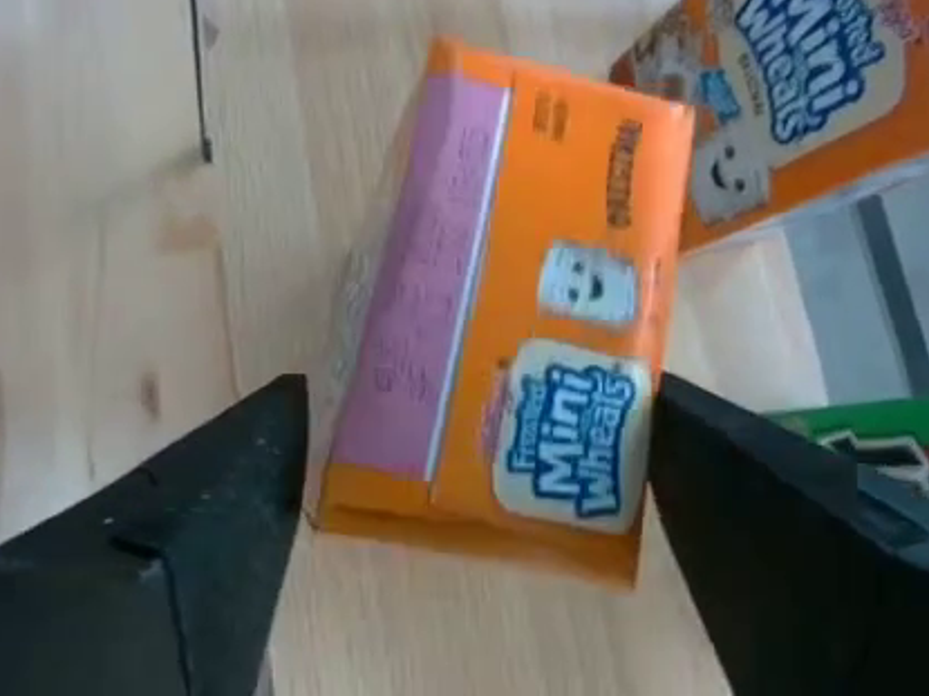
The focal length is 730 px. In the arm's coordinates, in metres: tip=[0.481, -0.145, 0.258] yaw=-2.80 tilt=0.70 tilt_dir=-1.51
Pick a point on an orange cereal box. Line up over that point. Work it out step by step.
Orange cereal box: at (509, 316)
Going straight down, the gripper lands at: (494, 414)
Offset right in the picture ≈ -0.003 m
Offset up in the picture ≈ 0.010 m
Picture right, in the arm's axes = (cos(yaw), sin(yaw)) = (cos(-2.80), sin(-2.80)) = (-0.942, -0.335)
Picture up, in the arm's axes = (-sin(yaw), cos(yaw)) = (0.335, -0.942)
Move = offset right × picture right + offset up × picture up = -0.003 × (-0.942, -0.335) + 0.010 × (0.335, -0.942) = (0.006, -0.008) m
New position = tip + move = (0.481, -0.145) + (0.006, -0.008) = (0.487, -0.153) m
Distance to move = √(0.006² + (-0.008)²) = 0.010 m
Lined up to begin with (within 0.02 m)? 0.010 < 0.02, so yes
